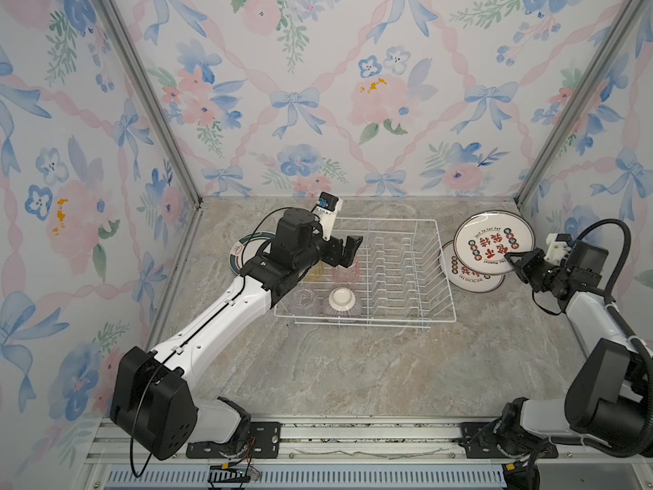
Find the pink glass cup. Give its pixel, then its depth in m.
(350, 274), 0.939 m
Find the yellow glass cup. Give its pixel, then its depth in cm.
(316, 274), 97.8 cm
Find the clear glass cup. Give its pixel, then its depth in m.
(303, 297), 0.861 m
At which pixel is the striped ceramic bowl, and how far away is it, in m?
(342, 299), 0.893 m
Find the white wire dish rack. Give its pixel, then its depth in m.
(398, 276), 1.025 m
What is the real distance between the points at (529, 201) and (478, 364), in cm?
66.9
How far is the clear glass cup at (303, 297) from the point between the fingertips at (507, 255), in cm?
53.9
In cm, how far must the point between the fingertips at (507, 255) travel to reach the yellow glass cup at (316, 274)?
51.6
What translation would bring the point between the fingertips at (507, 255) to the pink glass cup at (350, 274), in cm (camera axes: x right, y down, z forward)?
-40.5, 5.7, 5.8
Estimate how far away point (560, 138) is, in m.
1.030
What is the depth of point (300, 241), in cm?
59.8
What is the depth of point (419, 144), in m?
1.094
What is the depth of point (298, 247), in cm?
60.4
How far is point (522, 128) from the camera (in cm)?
105.0
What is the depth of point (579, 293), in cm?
61.3
